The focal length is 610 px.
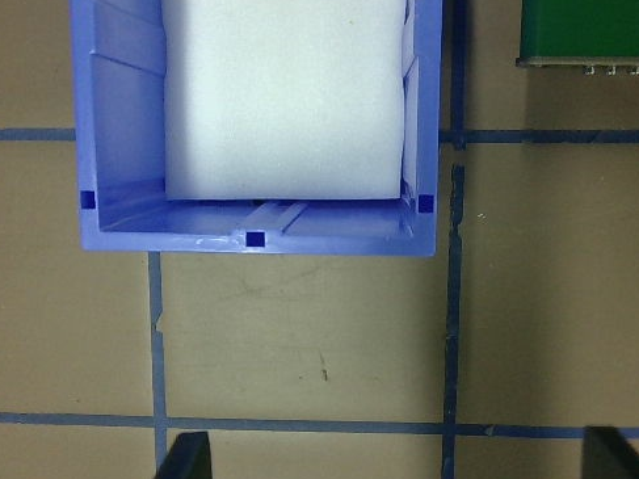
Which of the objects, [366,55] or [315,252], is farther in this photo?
[366,55]

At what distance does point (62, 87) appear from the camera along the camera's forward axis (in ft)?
1.56

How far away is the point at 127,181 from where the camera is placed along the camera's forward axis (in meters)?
0.38

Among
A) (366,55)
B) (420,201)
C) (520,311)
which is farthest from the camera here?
(520,311)

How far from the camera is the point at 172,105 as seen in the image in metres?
0.43

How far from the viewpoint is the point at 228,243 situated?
1.118ft

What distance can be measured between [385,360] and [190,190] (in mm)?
202

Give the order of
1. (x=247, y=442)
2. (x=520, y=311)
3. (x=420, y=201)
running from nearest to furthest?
(x=420, y=201) → (x=520, y=311) → (x=247, y=442)

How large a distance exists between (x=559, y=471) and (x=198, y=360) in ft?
1.01

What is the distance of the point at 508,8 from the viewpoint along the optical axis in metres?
0.43

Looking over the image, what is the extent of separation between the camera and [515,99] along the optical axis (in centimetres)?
44.4

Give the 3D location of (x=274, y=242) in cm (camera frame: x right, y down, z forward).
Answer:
(-2.5, 0.1, 33.8)

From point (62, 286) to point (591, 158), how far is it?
428mm

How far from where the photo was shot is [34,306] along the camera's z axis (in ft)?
1.67

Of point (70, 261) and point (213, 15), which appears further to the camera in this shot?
point (70, 261)

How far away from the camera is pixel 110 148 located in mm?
360

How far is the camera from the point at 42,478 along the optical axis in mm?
536

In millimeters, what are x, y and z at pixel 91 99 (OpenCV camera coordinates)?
(-125, -77, 338)

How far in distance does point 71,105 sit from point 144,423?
265mm

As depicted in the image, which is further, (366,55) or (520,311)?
(520,311)

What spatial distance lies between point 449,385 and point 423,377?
0.02 metres

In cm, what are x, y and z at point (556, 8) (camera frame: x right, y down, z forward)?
(14.6, -14.2, 36.5)

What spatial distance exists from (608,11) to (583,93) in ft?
0.28
